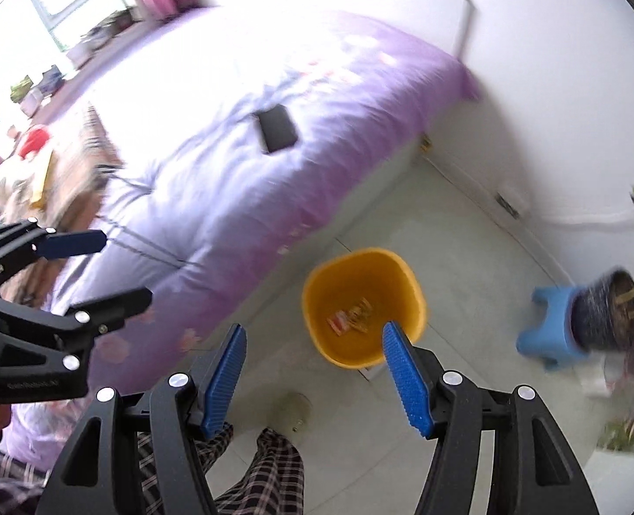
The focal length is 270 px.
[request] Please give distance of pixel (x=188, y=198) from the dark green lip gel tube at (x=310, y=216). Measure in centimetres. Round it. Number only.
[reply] dark green lip gel tube not found
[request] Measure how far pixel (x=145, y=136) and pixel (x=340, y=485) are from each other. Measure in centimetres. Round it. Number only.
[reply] 124
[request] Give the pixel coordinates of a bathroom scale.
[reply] can't see any bathroom scale
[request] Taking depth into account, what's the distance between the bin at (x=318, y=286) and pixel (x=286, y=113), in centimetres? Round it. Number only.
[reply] 38
